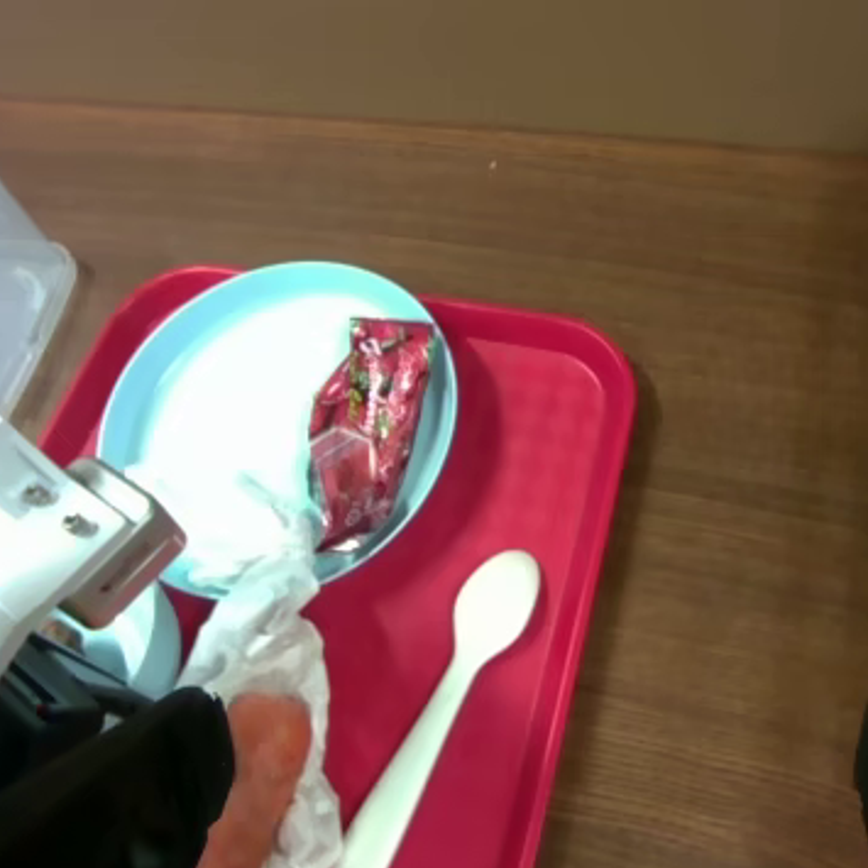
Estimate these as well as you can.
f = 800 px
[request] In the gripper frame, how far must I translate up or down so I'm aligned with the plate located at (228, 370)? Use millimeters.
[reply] 74 millimeters down
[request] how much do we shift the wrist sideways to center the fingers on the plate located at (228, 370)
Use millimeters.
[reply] 170 millimeters left
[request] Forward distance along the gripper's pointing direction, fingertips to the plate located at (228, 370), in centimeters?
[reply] 33.4 centimeters
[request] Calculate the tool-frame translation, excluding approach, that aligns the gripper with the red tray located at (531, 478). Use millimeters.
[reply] 4 millimeters left, 107 millimeters down
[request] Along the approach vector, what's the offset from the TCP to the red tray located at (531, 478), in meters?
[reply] 0.271 meters
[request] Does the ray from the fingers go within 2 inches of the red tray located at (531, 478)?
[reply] no
